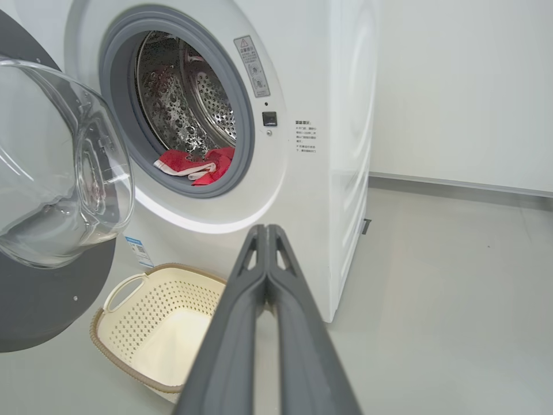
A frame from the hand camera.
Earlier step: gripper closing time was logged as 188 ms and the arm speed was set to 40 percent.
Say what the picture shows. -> A gripper is in front of an open white washing machine with red and white fabric in its opening and a cream basket on the floor below.
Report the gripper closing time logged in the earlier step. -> 188 ms
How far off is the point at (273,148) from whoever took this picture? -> 46.2 cm
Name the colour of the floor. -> Light grey
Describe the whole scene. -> A white front-loading washing machine stands with its round door open, and red and white fabric rests at the lower edge of the drum opening. A cream basket with a tan rim sits on the grey floor in front of it. Grey gripper fingers reach in from the bottom of the view.
